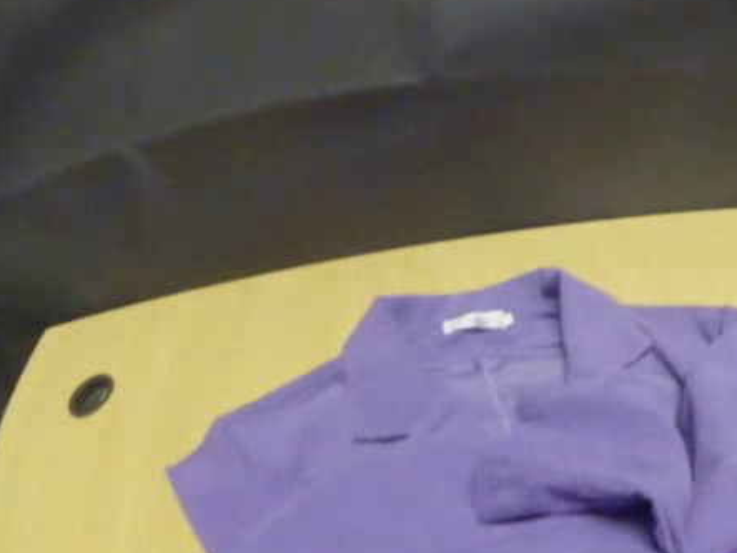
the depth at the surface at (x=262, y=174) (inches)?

21.7 inches

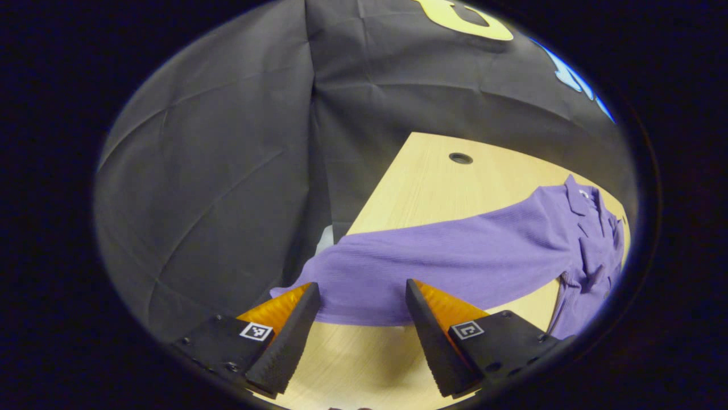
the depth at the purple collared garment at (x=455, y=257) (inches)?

6.9 inches

